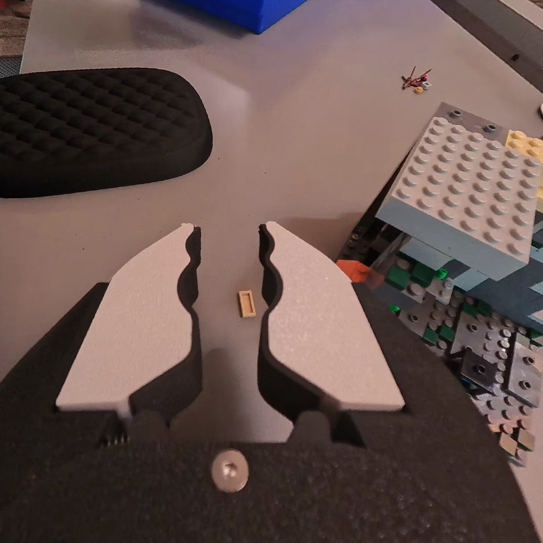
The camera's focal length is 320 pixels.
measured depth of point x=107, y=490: 2 in
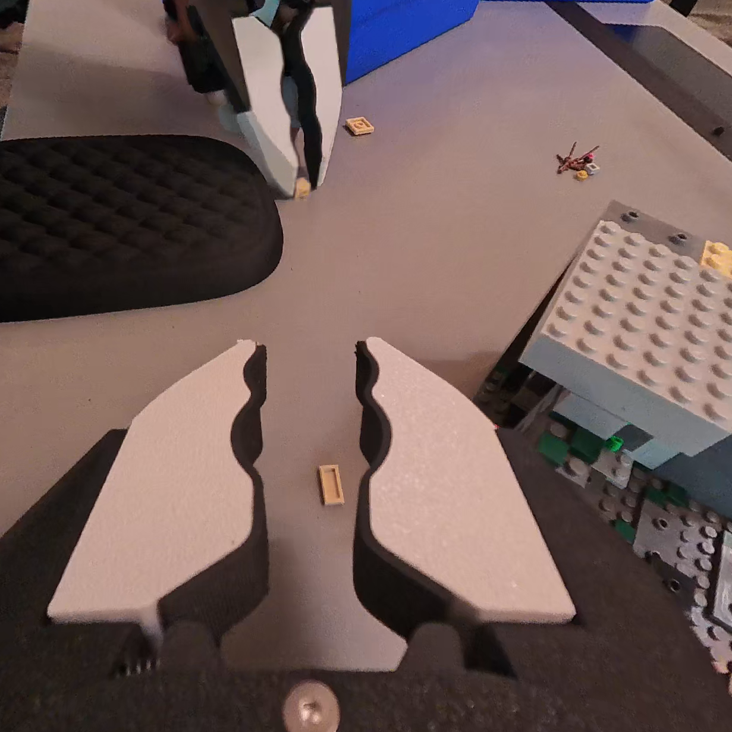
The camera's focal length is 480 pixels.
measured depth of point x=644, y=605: 3 in
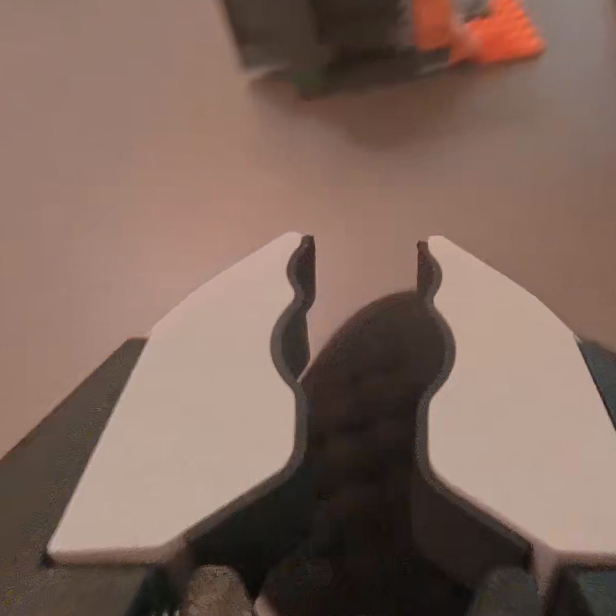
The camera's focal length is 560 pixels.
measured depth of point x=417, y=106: 11 in
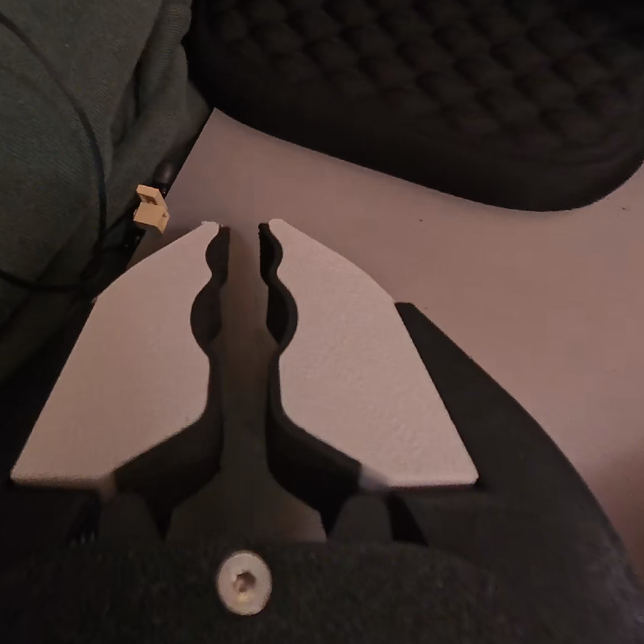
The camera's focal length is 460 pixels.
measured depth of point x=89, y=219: 6 in
